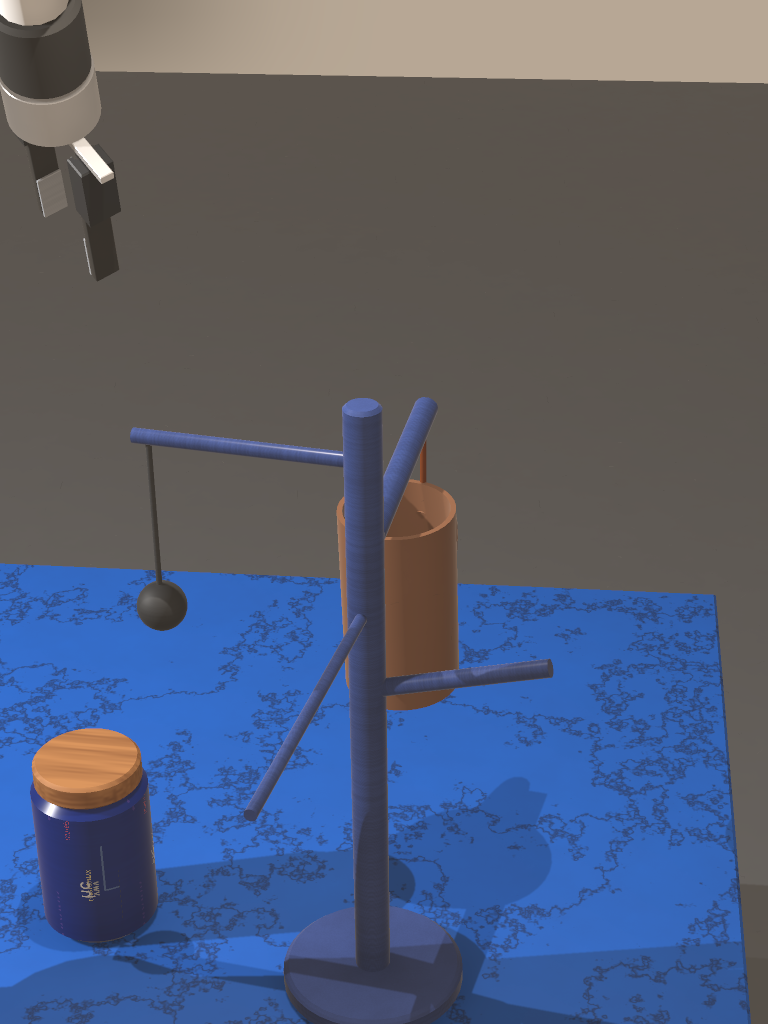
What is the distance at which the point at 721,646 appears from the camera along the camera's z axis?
265.6 cm

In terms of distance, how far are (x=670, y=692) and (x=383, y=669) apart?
415 millimetres

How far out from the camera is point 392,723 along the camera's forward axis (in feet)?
4.41

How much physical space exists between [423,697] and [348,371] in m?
2.39

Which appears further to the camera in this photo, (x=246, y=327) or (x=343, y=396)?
(x=246, y=327)

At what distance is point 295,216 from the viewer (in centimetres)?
416.8

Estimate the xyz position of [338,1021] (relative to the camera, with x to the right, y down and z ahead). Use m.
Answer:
(-0.025, 0.280, 1.073)

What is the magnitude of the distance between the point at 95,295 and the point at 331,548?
111.3cm

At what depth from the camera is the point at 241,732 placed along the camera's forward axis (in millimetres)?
1337

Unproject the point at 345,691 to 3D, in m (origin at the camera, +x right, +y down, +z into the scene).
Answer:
(-0.027, 0.127, 1.379)

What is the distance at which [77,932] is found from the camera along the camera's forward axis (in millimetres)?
1140

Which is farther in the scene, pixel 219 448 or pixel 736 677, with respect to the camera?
pixel 736 677

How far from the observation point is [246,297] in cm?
377.3

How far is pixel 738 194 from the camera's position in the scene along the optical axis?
13.964 feet

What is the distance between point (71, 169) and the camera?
3.867 ft

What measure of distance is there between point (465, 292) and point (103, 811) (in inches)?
108.71

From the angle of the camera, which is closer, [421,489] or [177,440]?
[177,440]
